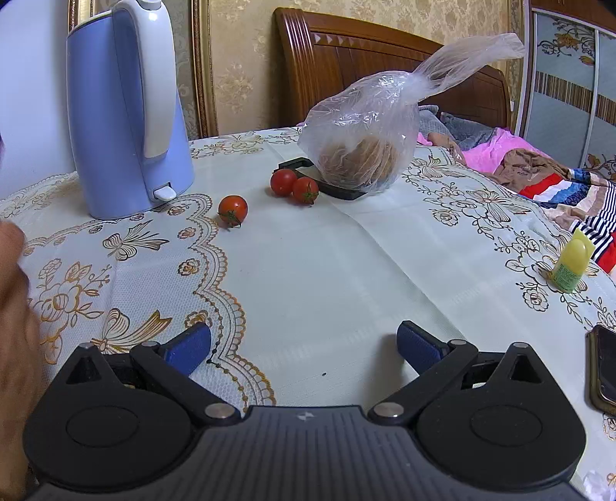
viewer distance to the tablecloth at (327, 270) (cm) = 19.9
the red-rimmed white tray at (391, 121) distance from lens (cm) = can't see any red-rimmed white tray
3D dist point (253, 326) to point (299, 396) (cm) = 5.1
depth reading for point (538, 335) (cm) = 14.3
